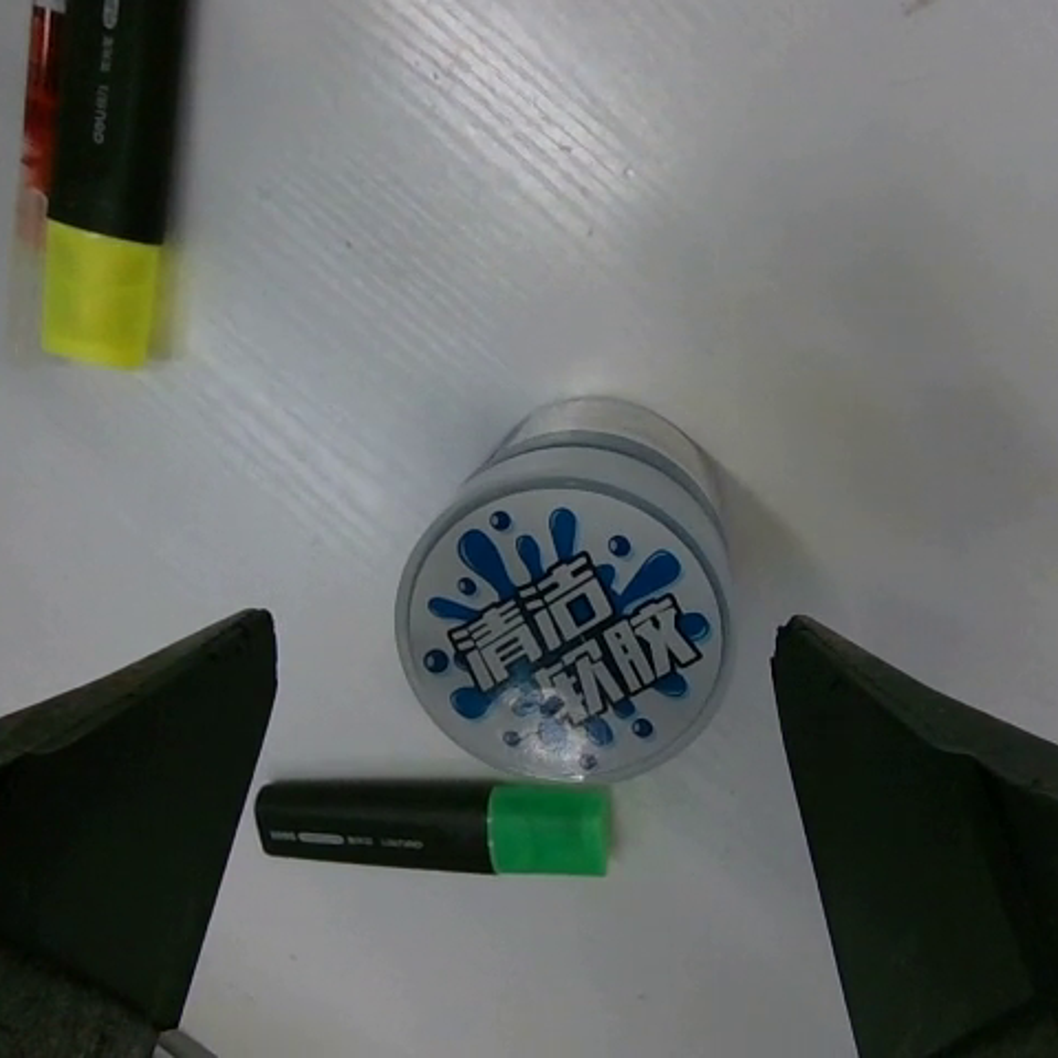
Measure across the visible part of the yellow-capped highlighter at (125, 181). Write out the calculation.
Physical size ≈ 2.6 cm
Edge pixels: (53, 175), (170, 186)
Size in pixels = √((170 − 53)² + (186 − 175)²) = 118 px
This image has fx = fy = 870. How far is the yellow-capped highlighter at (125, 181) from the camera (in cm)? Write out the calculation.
Distance from the camera = focal length × physical size / size in pixels = 870 × 2.6 / 118 = 19.2 cm
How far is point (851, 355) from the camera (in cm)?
20.3
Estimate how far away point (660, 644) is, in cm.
15.8
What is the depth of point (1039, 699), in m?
0.224
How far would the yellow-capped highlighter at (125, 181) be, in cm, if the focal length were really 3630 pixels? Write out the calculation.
Distance from the camera = focal length × physical size / size in pixels = 3630 × 2.6 / 118 = 80.0 cm
